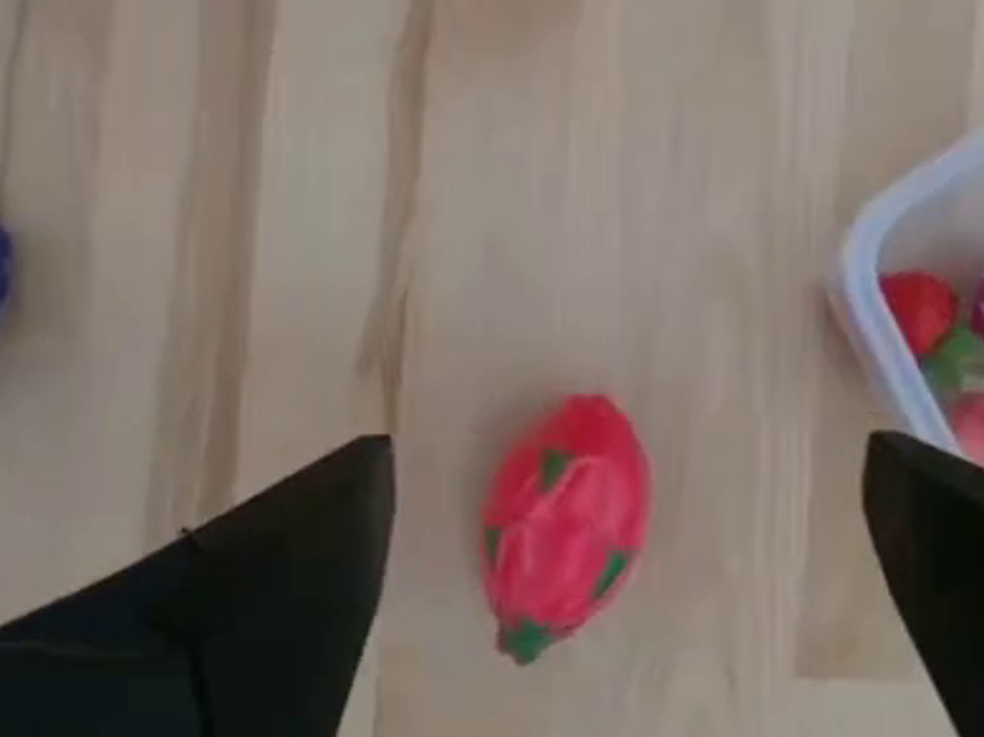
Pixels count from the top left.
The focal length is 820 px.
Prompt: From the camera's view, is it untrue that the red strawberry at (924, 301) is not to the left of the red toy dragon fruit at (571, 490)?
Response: No

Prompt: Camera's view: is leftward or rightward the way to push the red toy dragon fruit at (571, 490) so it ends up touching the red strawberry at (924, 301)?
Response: Rightward

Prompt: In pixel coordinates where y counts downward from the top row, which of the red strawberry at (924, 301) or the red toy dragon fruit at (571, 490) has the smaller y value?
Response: The red strawberry

